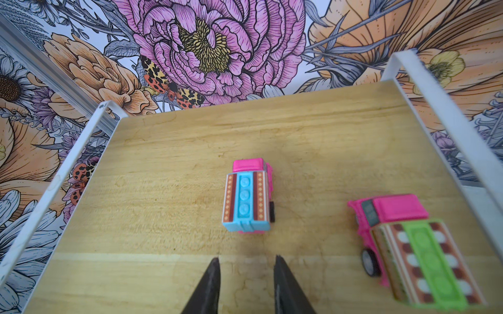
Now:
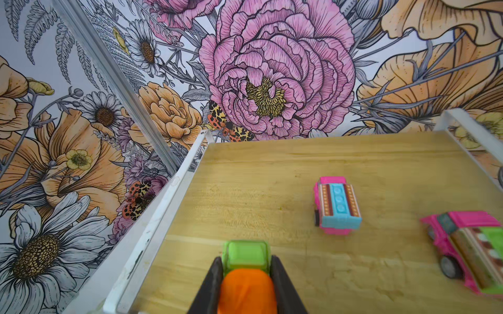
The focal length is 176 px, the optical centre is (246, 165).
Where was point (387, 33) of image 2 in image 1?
out of view
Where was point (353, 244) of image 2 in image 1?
[271, 241]
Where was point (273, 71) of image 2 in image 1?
[207, 9]
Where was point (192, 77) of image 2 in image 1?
[107, 23]
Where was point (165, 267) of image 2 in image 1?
[48, 298]
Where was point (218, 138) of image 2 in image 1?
[165, 104]
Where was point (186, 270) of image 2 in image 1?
[74, 298]
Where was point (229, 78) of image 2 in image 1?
[155, 22]
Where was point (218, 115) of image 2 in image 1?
[156, 75]
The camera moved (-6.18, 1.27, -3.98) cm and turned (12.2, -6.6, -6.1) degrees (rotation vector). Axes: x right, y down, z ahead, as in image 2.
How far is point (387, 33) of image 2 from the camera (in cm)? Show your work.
Match in image 1: out of view, so can't triangulate
Depth ≈ 26.3 cm
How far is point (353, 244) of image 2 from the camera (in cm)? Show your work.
Match in image 1: (271, 241)
Lens distortion: small
Without the rotation = (271, 241) rotated by (-12.2, 6.6, 6.1) degrees = (285, 297)
Parallax in x = 285 - 353 = -68 px
Pixels from centre = 285 - 246 = 39 px
Depth = (focal length * move right - pixels from centre * move ahead) / parallax = (176 * (-6.18) - 39 * (-3.98)) / (-68) = (-1087.68 - (-155.22)) / (-68) = -932.46 / (-68) = 13.7 cm
